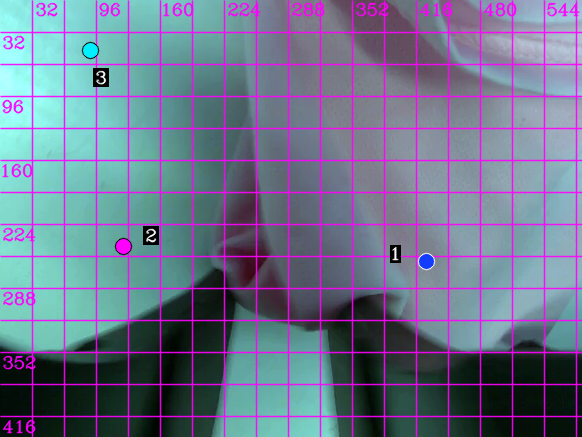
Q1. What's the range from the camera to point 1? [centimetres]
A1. 16.6 cm

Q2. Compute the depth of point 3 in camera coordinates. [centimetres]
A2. 10.2 cm

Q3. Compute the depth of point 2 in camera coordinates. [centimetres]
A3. 13.1 cm

